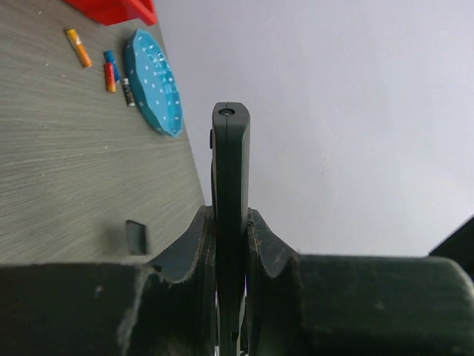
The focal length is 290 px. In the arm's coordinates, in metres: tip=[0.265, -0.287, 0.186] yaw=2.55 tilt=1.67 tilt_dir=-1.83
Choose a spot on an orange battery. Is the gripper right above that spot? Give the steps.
Orange battery: at (72, 37)
Spot straight below the gripper: left of the picture
Offset right in the picture ≈ -0.116 m (as if seen from straight overhead; perspective puts the point's pixel right of the landing spot)
Offset up in the picture ≈ 0.253 m
Picture right, in the arm's axes = (cos(yaw), sin(yaw)) = (cos(2.55), sin(2.55)) = (-0.830, 0.558)
Picture up, in the arm's axes = (-sin(yaw), cos(yaw)) = (-0.558, -0.830)
Move = offset right * picture right + offset up * picture up = -0.116 * (-0.830, 0.558) + 0.253 * (-0.558, -0.830) = (-0.045, -0.275) m
Target = tip + move = (0.265, -0.287) + (-0.045, -0.275) = (0.220, -0.562) m
Distance to move = sqrt((-0.045)^2 + (-0.275)^2) = 0.279 m
Lined up (within 0.02 m)? 0.279 >= 0.02, so no
